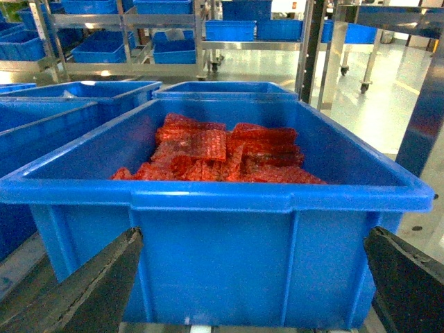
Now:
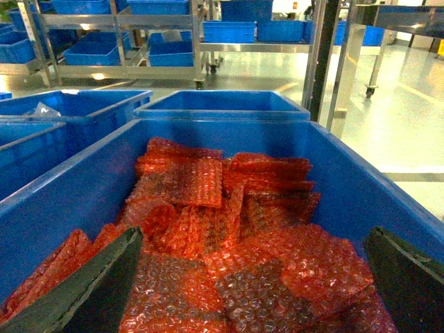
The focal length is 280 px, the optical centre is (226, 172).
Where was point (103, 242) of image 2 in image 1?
[144, 171]
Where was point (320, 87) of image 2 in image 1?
[309, 77]
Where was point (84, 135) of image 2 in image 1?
[111, 113]
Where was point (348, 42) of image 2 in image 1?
[333, 38]
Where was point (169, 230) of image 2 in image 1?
[187, 172]
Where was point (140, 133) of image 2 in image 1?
[158, 110]
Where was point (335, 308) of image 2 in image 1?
hidden
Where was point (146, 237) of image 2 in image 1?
[171, 175]
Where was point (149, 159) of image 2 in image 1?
[166, 129]
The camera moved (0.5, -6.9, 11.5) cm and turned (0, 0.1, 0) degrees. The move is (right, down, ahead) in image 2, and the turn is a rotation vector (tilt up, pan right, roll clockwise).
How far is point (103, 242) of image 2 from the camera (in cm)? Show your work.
Match in image 1: (144, 171)
Lens distortion: small
Without the rotation = (144, 171) rotated by (0, -0.1, 0) degrees = (143, 171)
Shift in y = 171 - 242 = -71 px
Pixels from centre = 171 - 172 = -1 px
Depth = (focal length * move down - pixels from centre * move ahead) / shift = (280 * (-6.9) - (-1) * 11.5) / (-71) = (-1932 - (-11.5)) / (-71) = -1920.5 / (-71) = 27.0 cm
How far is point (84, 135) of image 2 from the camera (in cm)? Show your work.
Match in image 1: (111, 113)
Lens distortion: small
Without the rotation = (111, 113) rotated by (0, -0.1, 0) degrees = (110, 113)
Shift in x = 110 - 84 = 26 px
Pixels from centre = 110 - 226 = -116 px
Depth = (focal length * move right - pixels from centre * move ahead) / shift = (280 * 0.5 - (-116) * 11.5) / 26 = (140 - (-1334)) / 26 = 1474 / 26 = 56.7 cm
